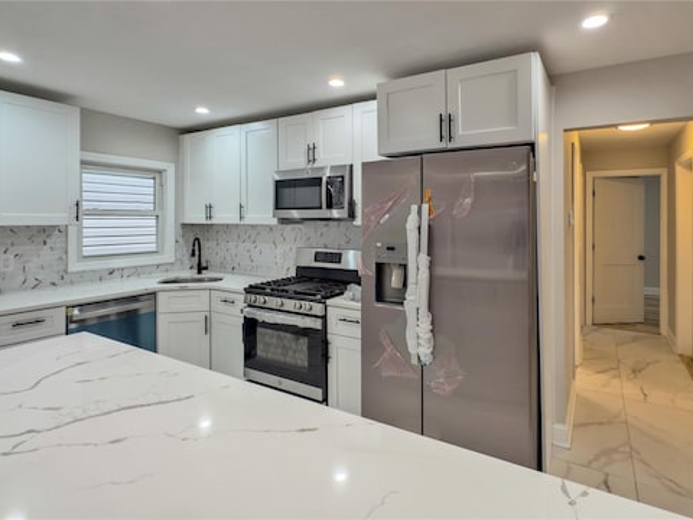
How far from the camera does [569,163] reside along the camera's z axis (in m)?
3.12

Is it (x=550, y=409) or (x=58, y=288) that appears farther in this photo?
(x=58, y=288)

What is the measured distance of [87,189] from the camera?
3.68 meters

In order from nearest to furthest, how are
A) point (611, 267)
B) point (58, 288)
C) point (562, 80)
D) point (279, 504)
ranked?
point (279, 504) < point (562, 80) < point (58, 288) < point (611, 267)

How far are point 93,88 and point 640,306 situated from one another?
22.9 ft

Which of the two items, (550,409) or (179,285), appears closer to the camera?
(550,409)

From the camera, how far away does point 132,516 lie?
0.66m

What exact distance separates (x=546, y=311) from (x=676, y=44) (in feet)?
5.14

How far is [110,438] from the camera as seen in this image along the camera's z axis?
2.93 ft

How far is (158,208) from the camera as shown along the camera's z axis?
13.9ft

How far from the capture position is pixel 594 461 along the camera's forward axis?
8.33 ft

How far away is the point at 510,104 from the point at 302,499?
2.14 metres

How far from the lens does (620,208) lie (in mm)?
6042

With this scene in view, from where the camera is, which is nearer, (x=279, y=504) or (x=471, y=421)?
(x=279, y=504)

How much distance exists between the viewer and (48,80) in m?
2.93

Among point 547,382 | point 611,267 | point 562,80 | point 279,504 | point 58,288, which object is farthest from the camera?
point 611,267

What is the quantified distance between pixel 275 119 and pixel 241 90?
53 cm

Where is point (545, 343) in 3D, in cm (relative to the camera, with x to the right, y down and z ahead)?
(104, 44, 219)

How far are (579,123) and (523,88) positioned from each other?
2.30 ft

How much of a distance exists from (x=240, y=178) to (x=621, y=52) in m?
2.92

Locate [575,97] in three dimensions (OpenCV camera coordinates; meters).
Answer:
(1.43, -1.02, 2.60)

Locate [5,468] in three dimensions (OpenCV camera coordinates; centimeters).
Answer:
(-60, 37, 79)

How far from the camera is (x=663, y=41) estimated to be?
2135 millimetres
